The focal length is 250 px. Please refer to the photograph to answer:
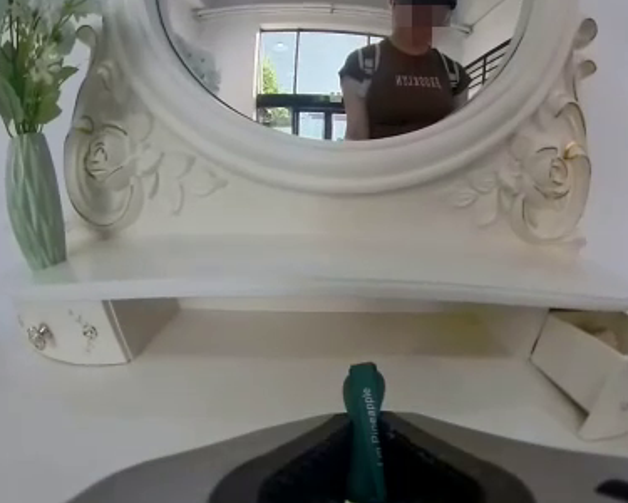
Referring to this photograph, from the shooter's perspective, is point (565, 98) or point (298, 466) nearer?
point (298, 466)

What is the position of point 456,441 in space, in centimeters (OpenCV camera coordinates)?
(4.5, 6.3, 6.0)

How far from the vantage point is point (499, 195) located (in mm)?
238

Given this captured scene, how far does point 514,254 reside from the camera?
24.3 centimetres

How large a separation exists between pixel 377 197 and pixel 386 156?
0.140 feet

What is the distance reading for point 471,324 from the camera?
0.835 ft

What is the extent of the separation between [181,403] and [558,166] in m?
0.44

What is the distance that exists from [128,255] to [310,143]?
208mm

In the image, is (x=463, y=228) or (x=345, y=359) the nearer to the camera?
(x=345, y=359)

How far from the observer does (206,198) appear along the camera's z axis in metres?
0.27

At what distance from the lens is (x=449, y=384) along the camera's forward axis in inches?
6.81

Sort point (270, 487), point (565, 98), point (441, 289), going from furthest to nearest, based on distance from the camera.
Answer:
point (565, 98) → point (441, 289) → point (270, 487)

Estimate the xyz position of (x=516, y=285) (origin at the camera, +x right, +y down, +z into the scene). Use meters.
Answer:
(0.151, 0.022, 0.151)

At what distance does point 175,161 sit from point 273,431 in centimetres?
27.1

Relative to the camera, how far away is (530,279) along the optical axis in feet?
0.55

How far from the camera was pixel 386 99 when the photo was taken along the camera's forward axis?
0.822 feet

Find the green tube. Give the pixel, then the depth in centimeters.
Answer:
(360, 425), 8.7 centimeters

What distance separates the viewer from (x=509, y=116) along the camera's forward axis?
0.20m
